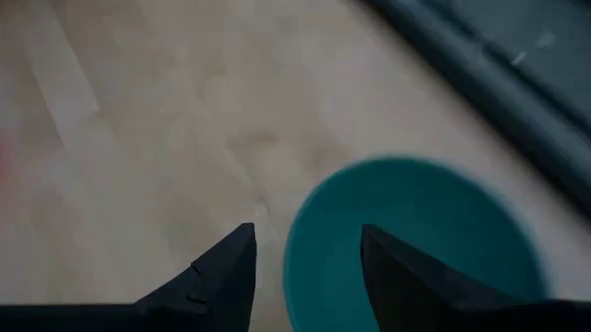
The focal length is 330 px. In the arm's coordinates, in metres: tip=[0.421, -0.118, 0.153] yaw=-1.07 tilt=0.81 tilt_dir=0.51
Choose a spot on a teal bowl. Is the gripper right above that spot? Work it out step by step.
Teal bowl: at (403, 194)
Spot straight below the gripper: (294, 280)
Error right in the image ≈ 0.083 m
Error up in the image ≈ 0.065 m
Image right, in the arm's axes = (cos(yaw), sin(yaw)) = (cos(-1.07), sin(-1.07)) = (0.480, -0.877)
Image up, in the arm's axes = (-sin(yaw), cos(yaw)) = (0.877, 0.480)
Move = error right × image right + error up × image up = 0.083 × (0.480, -0.877) + 0.065 × (0.877, 0.480) = (0.097, -0.042) m
Goal = tip + move = (0.421, -0.118) + (0.097, -0.042) = (0.518, -0.160) m
Distance to move = √(0.097² + (-0.042)²) = 0.106 m
Lined up (within 0.02 m)? 0.106 ≥ 0.02, so no
